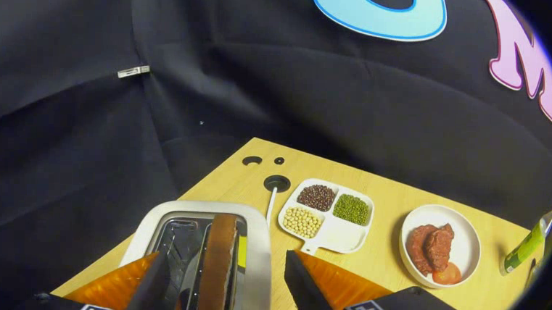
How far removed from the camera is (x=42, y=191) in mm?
407

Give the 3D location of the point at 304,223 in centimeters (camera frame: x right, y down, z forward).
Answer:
(5.0, 12.7, 37.5)

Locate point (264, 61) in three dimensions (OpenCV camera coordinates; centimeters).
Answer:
(-2.0, -26.4, 54.8)

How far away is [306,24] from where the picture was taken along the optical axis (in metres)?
0.452

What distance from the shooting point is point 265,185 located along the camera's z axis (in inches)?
18.77

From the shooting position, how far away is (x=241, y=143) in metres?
0.731

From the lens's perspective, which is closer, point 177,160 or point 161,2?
point 161,2

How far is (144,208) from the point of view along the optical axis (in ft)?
2.489

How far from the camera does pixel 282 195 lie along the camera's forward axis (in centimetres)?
45.0

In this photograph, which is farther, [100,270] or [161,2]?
[161,2]

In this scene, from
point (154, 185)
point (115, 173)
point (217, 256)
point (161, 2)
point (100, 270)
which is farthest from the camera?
point (154, 185)

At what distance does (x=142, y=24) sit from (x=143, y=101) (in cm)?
28.9

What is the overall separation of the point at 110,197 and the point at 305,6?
0.831m

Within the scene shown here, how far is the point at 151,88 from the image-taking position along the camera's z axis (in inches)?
25.41

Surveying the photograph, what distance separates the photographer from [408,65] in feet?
1.346

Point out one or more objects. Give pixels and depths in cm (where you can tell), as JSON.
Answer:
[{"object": "white cable", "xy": [270, 206]}, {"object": "white divided dish", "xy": [339, 235], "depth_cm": 35.8}, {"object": "light wooden counter", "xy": [411, 194], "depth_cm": 48.1}, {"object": "round white plate", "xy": [463, 241]}]

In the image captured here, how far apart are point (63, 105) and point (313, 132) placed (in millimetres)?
668

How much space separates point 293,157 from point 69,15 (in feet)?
2.435
